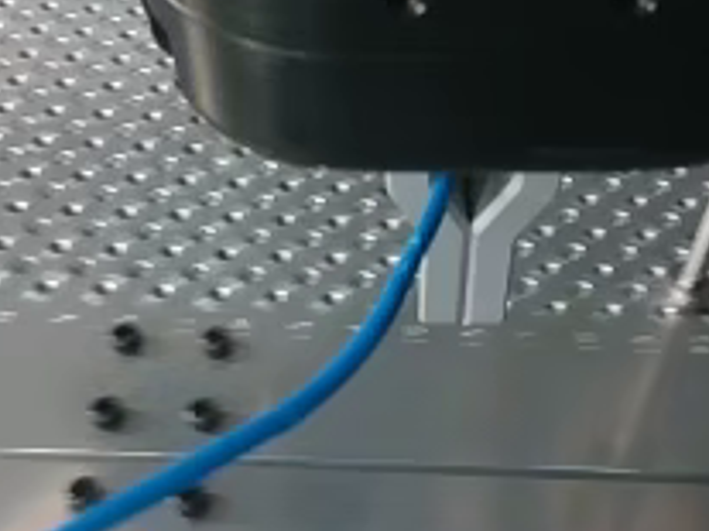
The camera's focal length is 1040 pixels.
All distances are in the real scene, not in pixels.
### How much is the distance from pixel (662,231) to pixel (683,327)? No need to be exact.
I get 2 inches.

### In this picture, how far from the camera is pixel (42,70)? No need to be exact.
About 18 inches from the camera.

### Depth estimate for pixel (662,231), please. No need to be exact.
Around 16 inches.

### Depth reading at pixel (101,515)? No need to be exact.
12 inches or so.

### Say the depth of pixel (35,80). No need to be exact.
It's about 18 inches away.

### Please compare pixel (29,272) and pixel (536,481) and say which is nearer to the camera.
Pixel (536,481) is closest.

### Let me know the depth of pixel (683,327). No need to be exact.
14 inches.

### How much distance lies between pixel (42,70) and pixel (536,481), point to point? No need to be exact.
approx 11 inches

